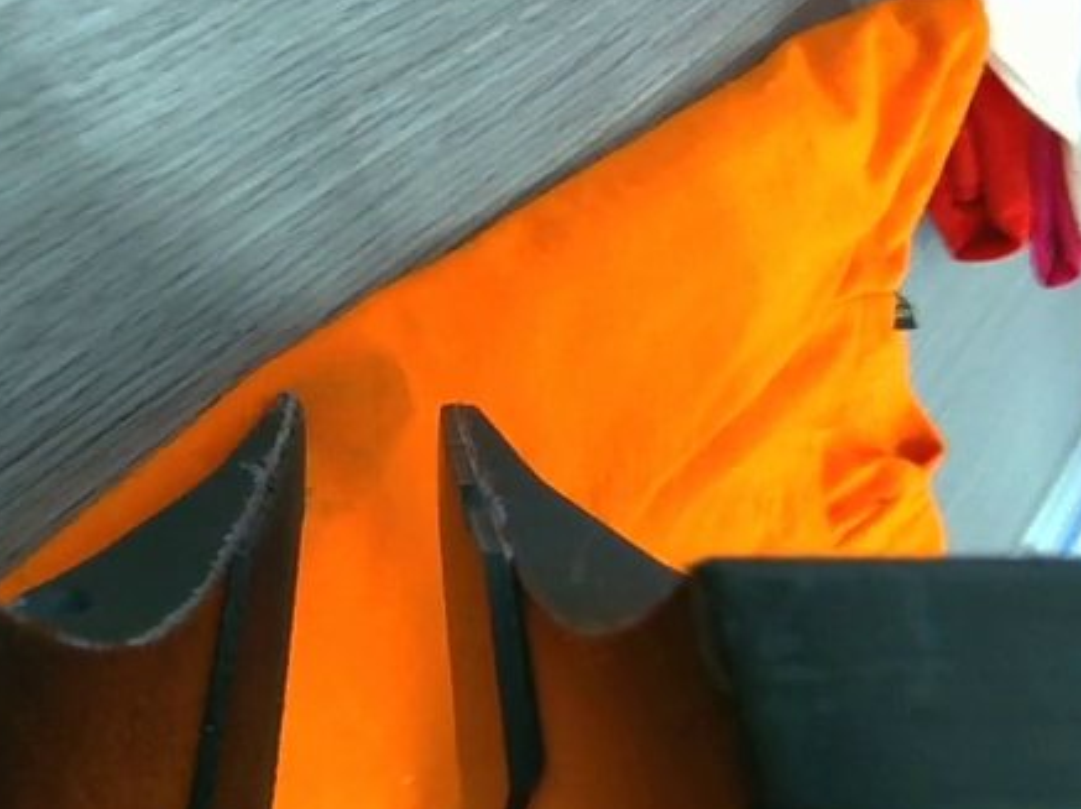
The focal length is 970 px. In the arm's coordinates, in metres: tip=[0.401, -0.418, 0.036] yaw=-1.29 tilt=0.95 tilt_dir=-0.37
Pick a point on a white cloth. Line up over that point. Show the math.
White cloth: at (1064, 6)
Where the gripper would land: (351, 404)
Offset right in the picture: about 0.201 m
Offset up in the picture: about 0.073 m
Picture right, in the arm's axes = (cos(yaw), sin(yaw)) = (cos(-1.29), sin(-1.29)) = (0.277, -0.961)
Picture up, in the arm's axes = (-sin(yaw), cos(yaw)) = (0.961, 0.277)
Move = offset right * picture right + offset up * picture up = 0.201 * (0.277, -0.961) + 0.073 * (0.961, 0.277) = (0.126, -0.173) m
Goal = tip + move = (0.401, -0.418) + (0.126, -0.173) = (0.527, -0.591) m
Distance to move = sqrt(0.126^2 + (-0.173)^2) = 0.214 m
Lined up already (within 0.02 m)? 0.214 >= 0.02, so no
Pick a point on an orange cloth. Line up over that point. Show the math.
Orange cloth: at (674, 332)
Where the gripper would land: (351, 404)
Offset right in the picture: about 0.077 m
Offset up in the picture: about 0.002 m
Picture right, in the arm's axes = (cos(yaw), sin(yaw)) = (cos(-1.29), sin(-1.29)) = (0.277, -0.961)
Picture up, in the arm's axes = (-sin(yaw), cos(yaw)) = (0.961, 0.277)
Move = offset right * picture right + offset up * picture up = 0.077 * (0.277, -0.961) + 0.002 * (0.961, 0.277) = (0.023, -0.073) m
Goal = tip + move = (0.401, -0.418) + (0.023, -0.073) = (0.424, -0.491) m
Distance to move = sqrt(0.023^2 + (-0.073)^2) = 0.077 m
Lined up already (within 0.02 m)? 0.077 >= 0.02, so no
